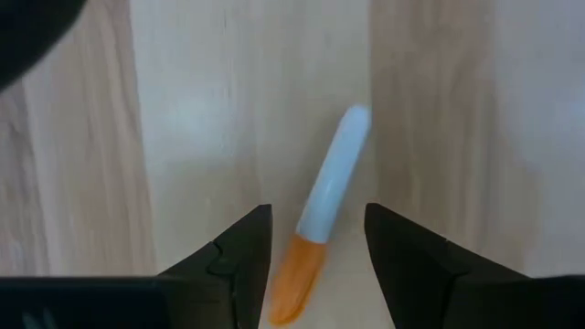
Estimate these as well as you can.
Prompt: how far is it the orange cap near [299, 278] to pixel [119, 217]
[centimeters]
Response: Around 7.6 cm.

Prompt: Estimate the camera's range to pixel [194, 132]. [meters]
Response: Around 0.114 m.

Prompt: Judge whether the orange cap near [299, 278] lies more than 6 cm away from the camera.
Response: Yes.

